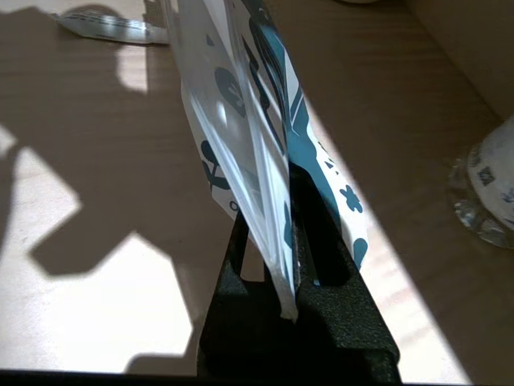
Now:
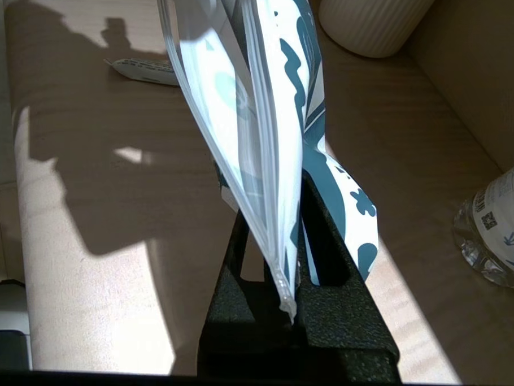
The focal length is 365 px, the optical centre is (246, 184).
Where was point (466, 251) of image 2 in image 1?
[461, 211]
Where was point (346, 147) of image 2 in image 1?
[329, 103]
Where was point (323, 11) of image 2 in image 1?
out of view
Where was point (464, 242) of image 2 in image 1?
[458, 201]
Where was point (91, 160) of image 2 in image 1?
[37, 129]
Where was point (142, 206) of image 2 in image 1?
[95, 177]
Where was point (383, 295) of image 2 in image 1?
[369, 264]
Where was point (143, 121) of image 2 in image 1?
[97, 84]
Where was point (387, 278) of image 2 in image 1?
[374, 245]
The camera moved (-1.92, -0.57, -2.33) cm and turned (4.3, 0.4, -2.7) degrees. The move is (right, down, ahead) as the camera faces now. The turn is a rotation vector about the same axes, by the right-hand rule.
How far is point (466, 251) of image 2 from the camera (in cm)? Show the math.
Match in image 1: (461, 211)
Lens distortion: small
Without the rotation = (461, 211) rotated by (-4.3, -0.4, 2.7) degrees = (457, 249)
Shift in x = 457 - 466 = -9 px, too small to triangulate
Depth ≈ 24.3 cm
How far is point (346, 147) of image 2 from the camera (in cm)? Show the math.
Match in image 1: (329, 103)
Lens distortion: small
Without the rotation = (329, 103) rotated by (-4.3, -0.4, 2.7) degrees = (328, 135)
Shift in x = 328 - 346 = -18 px
Pixels from centre = 328 - 246 = 82 px
Depth = (focal length · move right - pixels from centre · move ahead) / shift = (365 · (-1.92) - 82 · (-2.33)) / (-18) = (-700.8 - (-191.06)) / (-18) = -509.74 / (-18) = 28.3 cm
